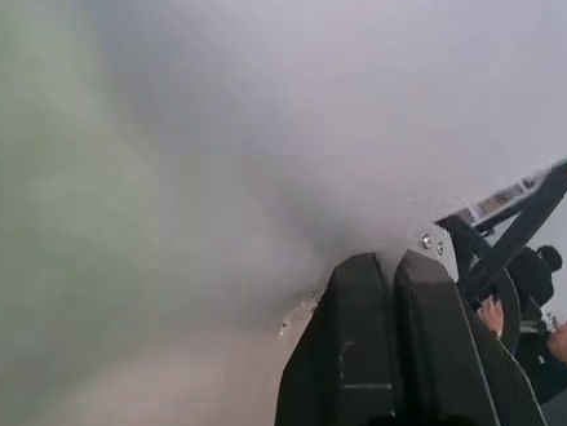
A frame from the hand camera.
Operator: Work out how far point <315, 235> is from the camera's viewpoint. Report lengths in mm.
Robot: 91 millimeters
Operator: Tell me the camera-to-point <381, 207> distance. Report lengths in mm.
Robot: 85 millimeters
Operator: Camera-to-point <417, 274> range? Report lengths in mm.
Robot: 78 millimeters
